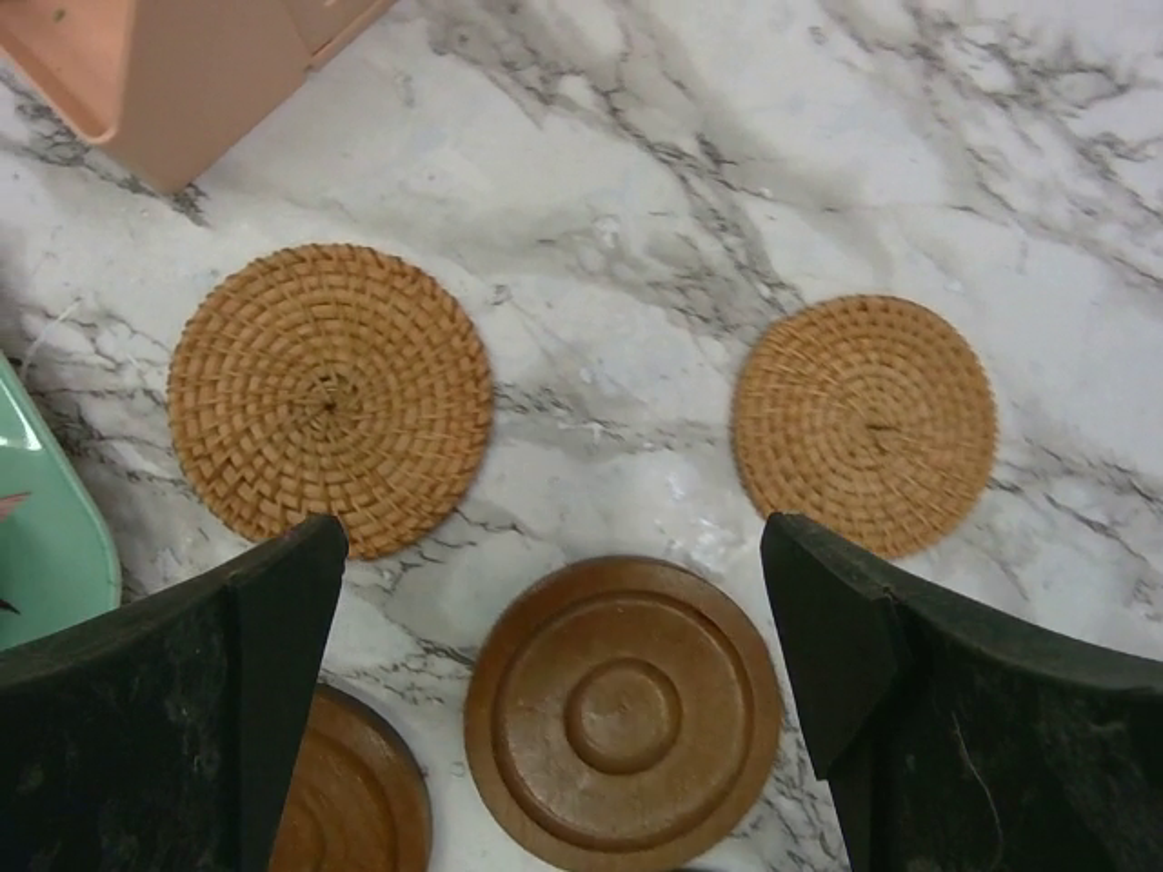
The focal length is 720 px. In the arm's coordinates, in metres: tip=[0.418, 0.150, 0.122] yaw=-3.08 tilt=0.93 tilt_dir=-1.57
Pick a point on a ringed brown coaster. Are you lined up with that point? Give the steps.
Ringed brown coaster: pixel (624, 709)
Spot straight below the gripper: (536, 506)
Error right in the picture ≈ 0.030 m
Error up in the picture ≈ -0.070 m
Picture right, in the arm's axes = (cos(yaw), sin(yaw)) = (cos(-3.08), sin(-3.08)) = (-0.998, -0.062)
Picture up, in the arm's axes = (-sin(yaw), cos(yaw)) = (0.062, -0.998)
Move = error right × picture right + error up × picture up = 0.030 × (-0.998, -0.062) + (-0.070) × (0.062, -0.998) = (-0.034, 0.068) m
New position = tip + move = (0.418, 0.150) + (-0.034, 0.068) = (0.384, 0.218) m
Distance to move = √((-0.034)² + 0.068²) = 0.076 m
Lined up (within 0.02 m)? 0.076 ≥ 0.02, so no
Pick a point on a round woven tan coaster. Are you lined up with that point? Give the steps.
Round woven tan coaster: pixel (333, 382)
Spot straight below the gripper: (536, 506)
Error right in the picture ≈ -0.068 m
Error up in the picture ≈ 0.043 m
Picture right, in the arm's axes = (cos(yaw), sin(yaw)) = (cos(-3.08), sin(-3.08)) = (-0.998, -0.062)
Picture up, in the arm's axes = (-sin(yaw), cos(yaw)) = (0.062, -0.998)
Move = error right × picture right + error up × picture up = -0.068 × (-0.998, -0.062) + 0.043 × (0.062, -0.998) = (0.071, -0.039) m
New position = tip + move = (0.418, 0.150) + (0.071, -0.039) = (0.489, 0.111) m
Distance to move = √(0.071² + (-0.039)²) = 0.081 m
Lined up (within 0.02 m)? 0.081 ≥ 0.02, so no
